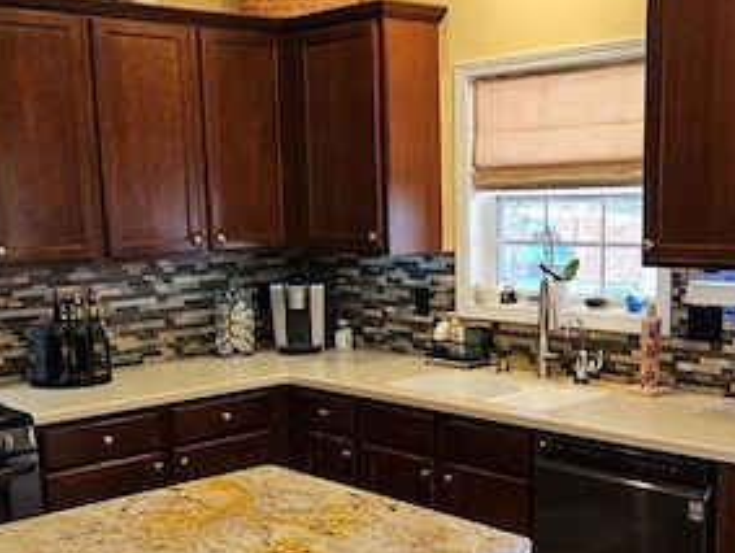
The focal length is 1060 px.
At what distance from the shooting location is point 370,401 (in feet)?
12.4

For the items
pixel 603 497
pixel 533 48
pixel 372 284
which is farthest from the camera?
pixel 372 284

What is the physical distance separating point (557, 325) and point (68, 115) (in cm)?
192

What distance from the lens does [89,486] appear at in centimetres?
359

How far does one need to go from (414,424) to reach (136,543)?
1.72 meters

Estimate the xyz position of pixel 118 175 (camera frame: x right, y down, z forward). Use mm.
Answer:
(-931, -372, 4051)

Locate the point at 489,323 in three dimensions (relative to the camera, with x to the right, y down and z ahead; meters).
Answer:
(0.48, 0.19, 4.18)

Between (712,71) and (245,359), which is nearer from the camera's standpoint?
(712,71)

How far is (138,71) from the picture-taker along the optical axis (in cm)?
410

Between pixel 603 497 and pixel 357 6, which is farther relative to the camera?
pixel 357 6

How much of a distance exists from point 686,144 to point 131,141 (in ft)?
6.75

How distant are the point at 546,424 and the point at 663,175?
2.72 feet

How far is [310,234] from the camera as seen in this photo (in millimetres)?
4509

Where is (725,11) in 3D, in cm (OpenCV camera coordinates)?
(100, -74, 303)

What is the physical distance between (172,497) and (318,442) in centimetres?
170

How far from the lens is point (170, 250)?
166 inches

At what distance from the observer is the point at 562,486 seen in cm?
315

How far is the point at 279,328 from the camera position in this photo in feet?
15.2

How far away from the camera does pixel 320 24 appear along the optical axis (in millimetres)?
4367

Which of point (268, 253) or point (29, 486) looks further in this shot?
point (268, 253)

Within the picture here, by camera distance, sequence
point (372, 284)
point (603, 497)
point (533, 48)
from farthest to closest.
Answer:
point (372, 284)
point (533, 48)
point (603, 497)

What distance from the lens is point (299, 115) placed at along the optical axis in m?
4.50

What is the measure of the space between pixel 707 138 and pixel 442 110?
4.65 feet
